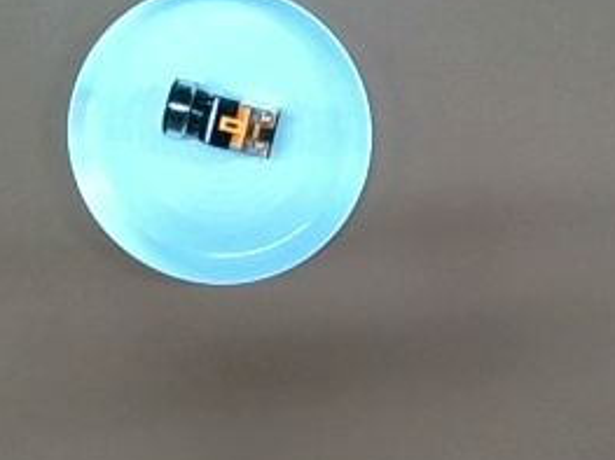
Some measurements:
[request] How far is the spot at pixel (274,316) from me, looking through this camera?
[a] 40 cm [b] 60 cm [c] 133 cm [d] 89 cm
[reply] [b] 60 cm
[request] what is distance of the spot at pixel (15,211) to the camera
[a] 58 cm [b] 41 cm
[reply] [a] 58 cm
[request] Say the depth of the spot at pixel (403,206).
[a] 58 cm [b] 107 cm
[reply] [a] 58 cm
[request] What's the distance from my viewpoint to the spot at pixel (424,363)?
[a] 33 cm [b] 61 cm [c] 17 cm [d] 113 cm
[reply] [b] 61 cm
[request] Camera distance of the spot at pixel (466,40)?
[a] 34 cm [b] 56 cm
[reply] [b] 56 cm
[request] Can you measure the spot at pixel (562,321) to the spot at pixel (576,157)?
[a] 41 cm [b] 21 cm [c] 11 cm [d] 81 cm
[reply] [c] 11 cm
[request] I'd like the distance from the camera to the spot at pixel (576,157).
[a] 58 cm [b] 28 cm
[reply] [a] 58 cm
[request] What's the camera's distance to the spot at pixel (562,321)?
[a] 60 cm [b] 107 cm
[reply] [a] 60 cm
